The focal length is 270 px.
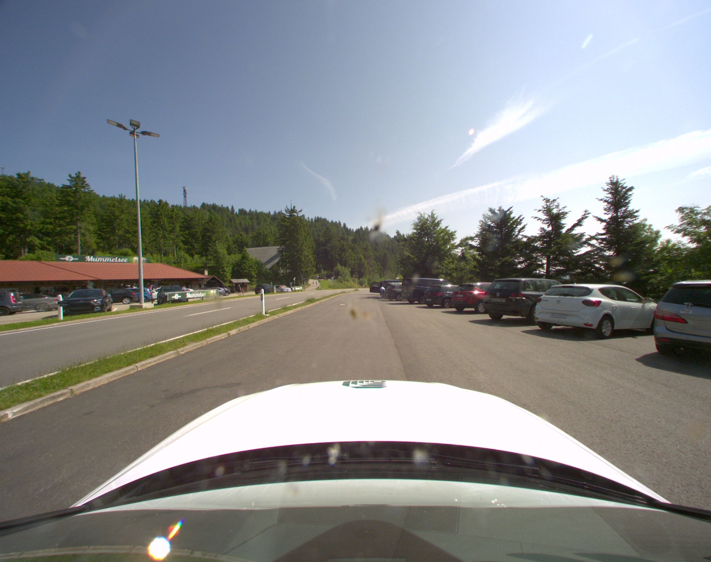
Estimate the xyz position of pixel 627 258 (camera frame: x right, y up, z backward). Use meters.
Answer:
(17.66, 1.39, -17.57)

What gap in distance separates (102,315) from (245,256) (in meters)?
52.2

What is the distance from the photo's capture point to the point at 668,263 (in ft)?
40.2

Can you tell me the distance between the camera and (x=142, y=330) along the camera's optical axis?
8.92 meters

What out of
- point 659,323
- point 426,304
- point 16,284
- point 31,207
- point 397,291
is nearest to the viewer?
point 659,323

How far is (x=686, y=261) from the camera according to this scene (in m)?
9.38

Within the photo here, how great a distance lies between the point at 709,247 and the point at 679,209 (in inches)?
63.8

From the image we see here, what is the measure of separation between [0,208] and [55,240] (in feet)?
41.8

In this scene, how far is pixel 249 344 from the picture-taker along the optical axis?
6.72 metres

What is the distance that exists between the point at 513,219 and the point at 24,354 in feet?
83.8

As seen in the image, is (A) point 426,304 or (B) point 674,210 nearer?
(B) point 674,210

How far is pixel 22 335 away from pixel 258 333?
798cm

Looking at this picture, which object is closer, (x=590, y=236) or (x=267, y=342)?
(x=267, y=342)

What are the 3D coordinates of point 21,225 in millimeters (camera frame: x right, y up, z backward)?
(-64212, 9973, -50431)

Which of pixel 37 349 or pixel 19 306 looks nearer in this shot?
pixel 37 349

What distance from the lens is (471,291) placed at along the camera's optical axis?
13.2 metres

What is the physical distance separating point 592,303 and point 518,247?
14883 millimetres

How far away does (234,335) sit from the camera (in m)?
7.89

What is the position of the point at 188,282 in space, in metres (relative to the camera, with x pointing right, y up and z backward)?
(-32.48, -0.62, -50.08)

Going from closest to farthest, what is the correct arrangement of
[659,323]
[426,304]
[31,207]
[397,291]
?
[659,323]
[426,304]
[397,291]
[31,207]

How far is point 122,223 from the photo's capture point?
73066 mm

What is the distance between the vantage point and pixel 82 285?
130 feet

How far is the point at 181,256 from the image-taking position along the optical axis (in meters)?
59.6
